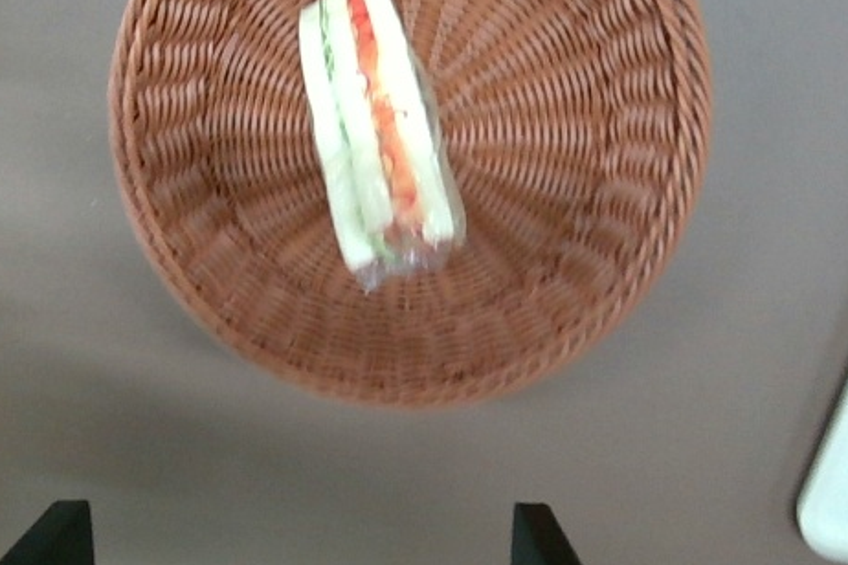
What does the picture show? It shows a wrapped sandwich in a brown woven basket on a grey surface, seen from above a gripper.
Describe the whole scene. A round brown wicker basket sits on a plain grey surface, holding a sandwich in clear wrapping. Two dark gripper fingers show at the bottom edge. Part of a white object with a rounded corner is visible at the right edge.
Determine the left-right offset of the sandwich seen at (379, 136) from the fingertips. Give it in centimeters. Right: 2.1 centimetres
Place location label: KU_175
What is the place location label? The place location label is KU_175.
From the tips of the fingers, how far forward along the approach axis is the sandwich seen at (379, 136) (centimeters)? 15.6 centimetres
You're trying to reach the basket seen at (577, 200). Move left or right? Right
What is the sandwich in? A round wicker basket.
